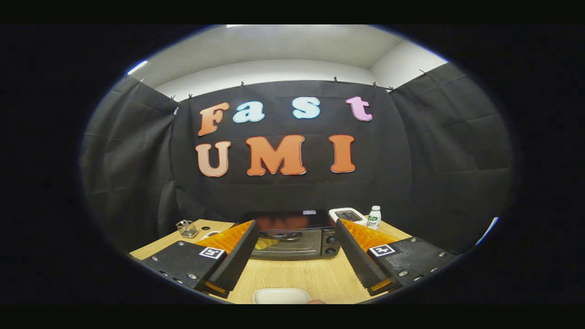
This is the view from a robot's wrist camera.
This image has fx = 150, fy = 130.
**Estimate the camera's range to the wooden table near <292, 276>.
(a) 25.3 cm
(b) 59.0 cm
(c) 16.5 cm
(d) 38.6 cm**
d

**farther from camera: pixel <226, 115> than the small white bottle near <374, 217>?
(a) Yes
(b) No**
a

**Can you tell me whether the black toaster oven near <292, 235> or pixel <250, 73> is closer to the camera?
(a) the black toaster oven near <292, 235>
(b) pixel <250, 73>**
a

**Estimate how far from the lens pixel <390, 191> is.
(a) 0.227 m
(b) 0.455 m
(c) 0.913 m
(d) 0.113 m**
c

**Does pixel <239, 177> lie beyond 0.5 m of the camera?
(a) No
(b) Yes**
b

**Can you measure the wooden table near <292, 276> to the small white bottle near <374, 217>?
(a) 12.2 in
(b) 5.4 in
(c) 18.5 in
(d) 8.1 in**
c

